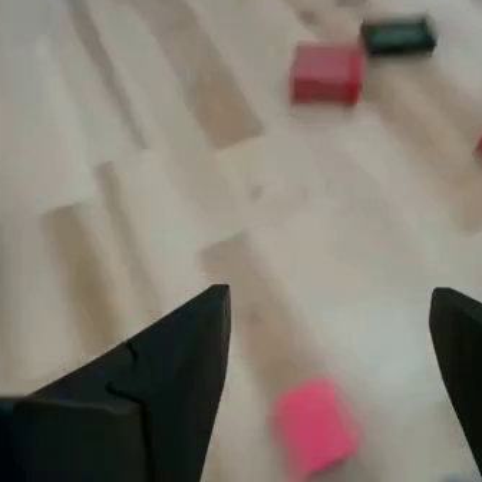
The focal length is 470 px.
Operator: How far is it, along the gripper's heading, from the fingertips to the red charger block seen at (x=327, y=66)?
Robot: 29.5 cm
Operator: How far would the fingers have to move in a straight line to touch the pink block seen at (x=312, y=419)?
Robot: 14.1 cm
Operator: Should the gripper go up or down in the onboard camera view so it's aimed squarely at the red charger block seen at (x=327, y=66)?
Robot: Up
